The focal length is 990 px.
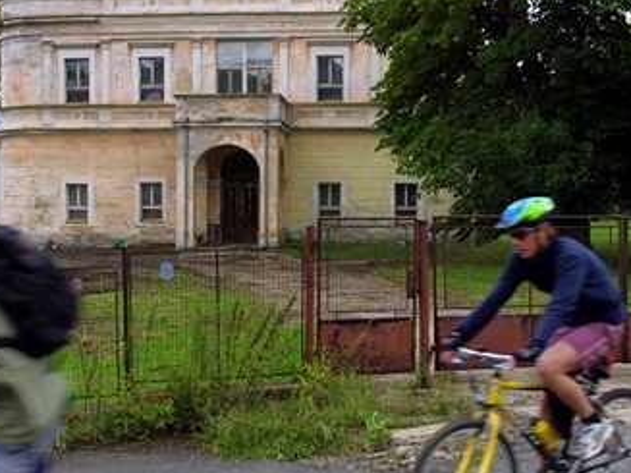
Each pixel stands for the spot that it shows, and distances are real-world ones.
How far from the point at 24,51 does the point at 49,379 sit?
131 ft

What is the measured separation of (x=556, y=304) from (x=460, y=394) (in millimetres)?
4433

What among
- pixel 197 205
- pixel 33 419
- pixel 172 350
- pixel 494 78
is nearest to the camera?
pixel 33 419

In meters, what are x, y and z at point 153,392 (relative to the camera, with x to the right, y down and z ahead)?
(-1.52, 1.46, 9.28)

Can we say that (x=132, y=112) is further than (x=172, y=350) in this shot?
Yes

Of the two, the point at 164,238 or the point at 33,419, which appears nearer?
the point at 33,419

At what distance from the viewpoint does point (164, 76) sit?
135ft

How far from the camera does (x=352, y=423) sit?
29.4 ft

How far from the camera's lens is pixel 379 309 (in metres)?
10.8

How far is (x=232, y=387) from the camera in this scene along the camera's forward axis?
9.30 meters

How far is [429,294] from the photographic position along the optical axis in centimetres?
1135

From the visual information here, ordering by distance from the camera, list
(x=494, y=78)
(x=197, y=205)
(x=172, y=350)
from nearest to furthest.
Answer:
(x=172, y=350), (x=494, y=78), (x=197, y=205)

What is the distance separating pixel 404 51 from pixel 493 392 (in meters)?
23.4

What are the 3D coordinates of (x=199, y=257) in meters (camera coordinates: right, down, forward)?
(-1.24, 0.23, 10.61)

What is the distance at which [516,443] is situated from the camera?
8.54 metres

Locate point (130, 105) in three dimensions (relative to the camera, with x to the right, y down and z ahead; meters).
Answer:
(-7.57, -5.36, 40.06)

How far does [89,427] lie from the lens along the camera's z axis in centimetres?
896

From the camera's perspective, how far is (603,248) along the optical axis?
11.7 metres

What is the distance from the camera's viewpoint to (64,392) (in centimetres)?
354

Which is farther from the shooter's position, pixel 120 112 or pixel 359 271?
pixel 120 112

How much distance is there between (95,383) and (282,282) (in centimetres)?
277

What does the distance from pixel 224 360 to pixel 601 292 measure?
423 cm

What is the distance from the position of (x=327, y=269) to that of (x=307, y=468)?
2.90 meters
